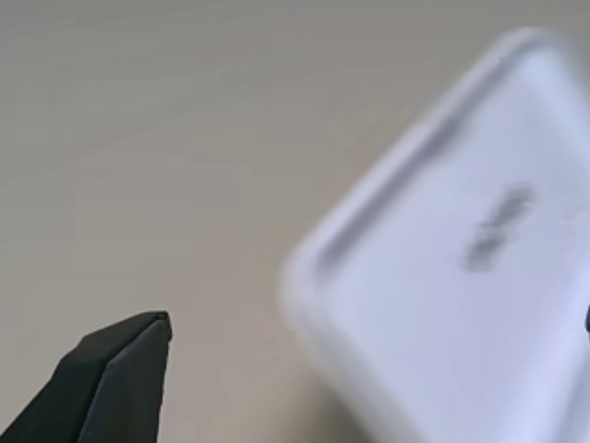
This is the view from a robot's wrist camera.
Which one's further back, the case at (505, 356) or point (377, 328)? case at (505, 356)
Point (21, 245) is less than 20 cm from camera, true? no
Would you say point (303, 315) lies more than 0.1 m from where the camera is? yes
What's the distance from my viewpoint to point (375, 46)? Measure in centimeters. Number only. 54.3
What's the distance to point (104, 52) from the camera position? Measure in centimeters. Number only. 59.0
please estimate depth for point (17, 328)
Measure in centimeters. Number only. 29.1
